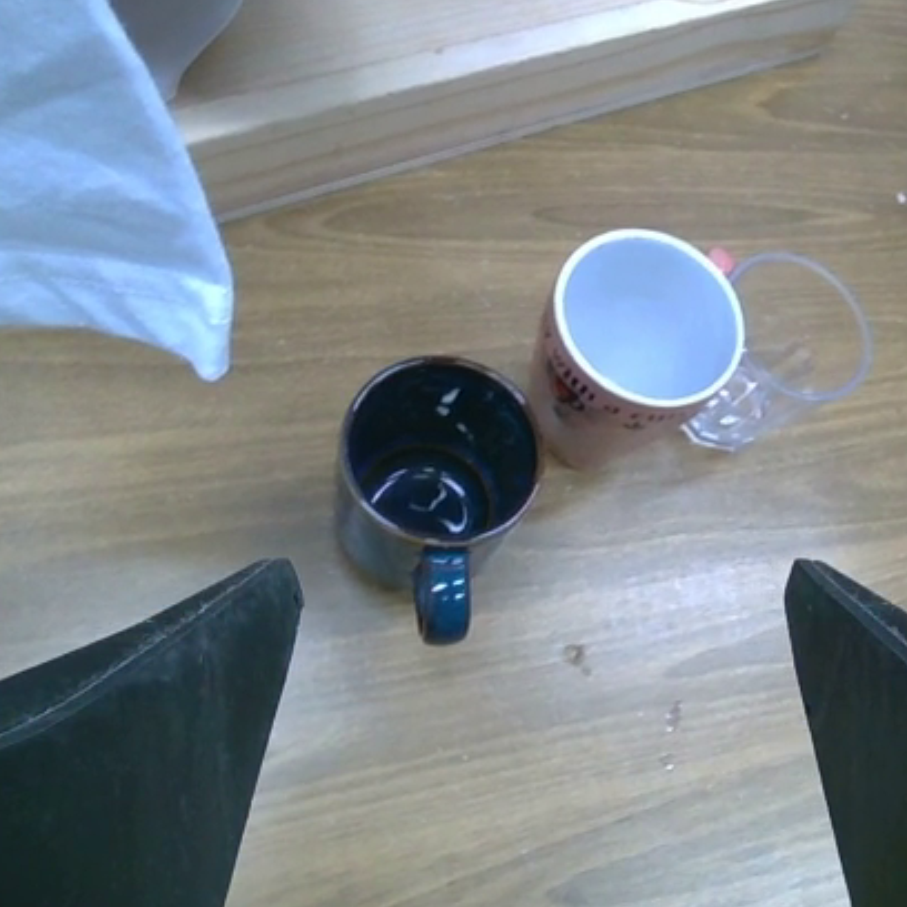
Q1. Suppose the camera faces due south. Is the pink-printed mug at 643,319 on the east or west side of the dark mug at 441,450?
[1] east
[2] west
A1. 2

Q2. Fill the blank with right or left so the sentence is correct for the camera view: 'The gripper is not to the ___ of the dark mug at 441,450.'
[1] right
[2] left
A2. 2

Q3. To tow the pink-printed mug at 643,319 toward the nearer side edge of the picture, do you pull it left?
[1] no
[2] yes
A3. 1

